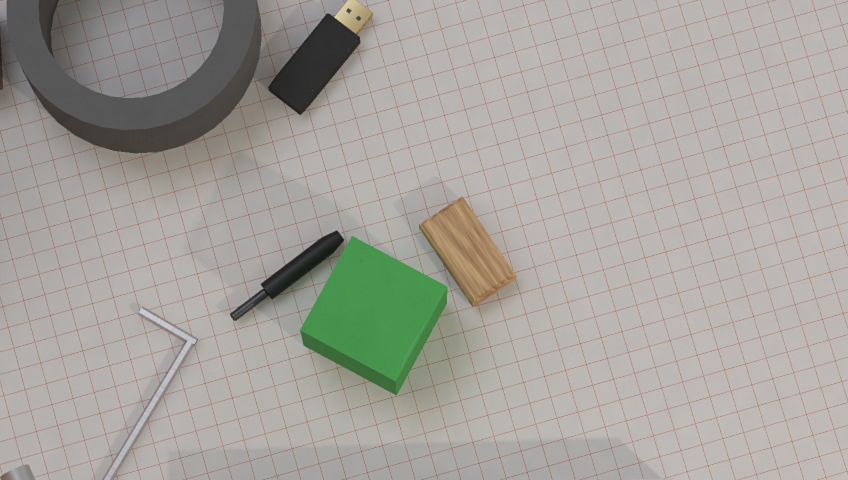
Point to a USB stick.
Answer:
[320,56]

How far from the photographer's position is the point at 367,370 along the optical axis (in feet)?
4.592

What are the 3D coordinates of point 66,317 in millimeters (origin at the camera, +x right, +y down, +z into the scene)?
(-149, 32, 1435)

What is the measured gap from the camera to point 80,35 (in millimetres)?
1456

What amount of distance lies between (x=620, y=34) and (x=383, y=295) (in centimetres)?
16.1

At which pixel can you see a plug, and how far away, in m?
(292, 271), 1.430 m

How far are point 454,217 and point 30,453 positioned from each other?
0.201 metres

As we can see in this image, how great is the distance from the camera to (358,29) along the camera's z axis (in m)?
1.449

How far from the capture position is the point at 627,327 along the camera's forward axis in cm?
143.4

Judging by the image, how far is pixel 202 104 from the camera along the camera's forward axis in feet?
4.598

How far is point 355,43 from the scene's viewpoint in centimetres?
144.6

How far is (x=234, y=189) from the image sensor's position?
144.4cm

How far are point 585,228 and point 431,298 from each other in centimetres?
8.6

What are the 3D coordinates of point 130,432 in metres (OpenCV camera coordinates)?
(-0.122, 0.080, 1.424)

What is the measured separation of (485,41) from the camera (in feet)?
4.774

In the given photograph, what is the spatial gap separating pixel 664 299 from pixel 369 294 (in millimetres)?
130
